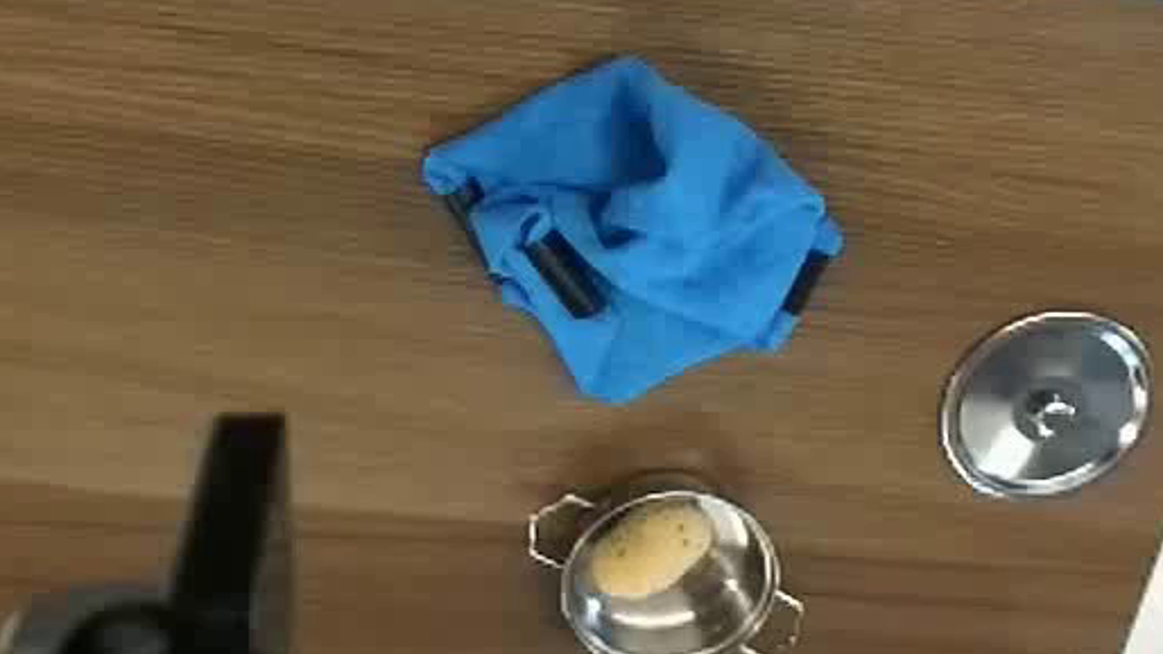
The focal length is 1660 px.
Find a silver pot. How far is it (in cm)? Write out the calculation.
Location: (661, 553)
Endpoints: (569, 624), (762, 527)
Size in the image = sqrt((762 - 569)^2 + (624 - 527)^2) = 216 px
True size: about 10.0 cm
Distance from the camera = focal length * true size / size in the image = 1660 * 10.0 / 216 = 76.9 cm
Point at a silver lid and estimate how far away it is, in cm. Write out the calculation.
Location: (1044, 406)
Endpoints: (942, 405), (1148, 405)
Size in the image = 1148 - 942 = 206 px
True size: about 9.5 cm
Distance from the camera = focal length * true size / size in the image = 1660 * 9.5 / 206 = 76.6 cm
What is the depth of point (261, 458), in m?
0.143
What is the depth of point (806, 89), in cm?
69.3
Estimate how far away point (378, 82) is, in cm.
68.1
